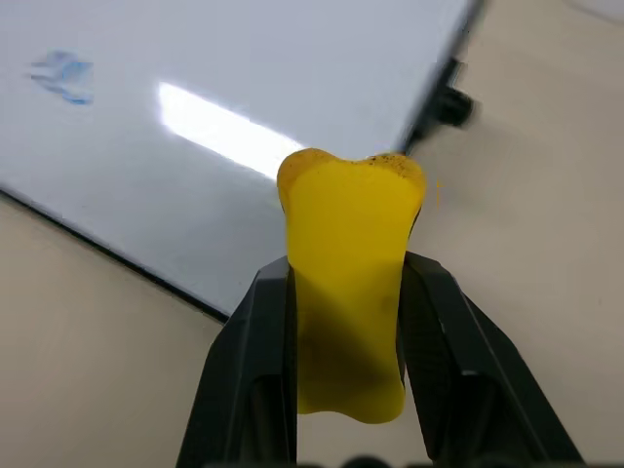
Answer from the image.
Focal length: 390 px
camera to point [349, 337] distance pls
Report lengths in inches. Tell me briefly.

Around 3.5 inches.

Which has more distance from the camera: point [373, 284] or point [62, 109]? Answer in a sentence.

Point [62, 109], it's more distant.

What's the camera's distance to point [321, 350], in inches? Tell me briefly.

Depth: 3.5 inches.

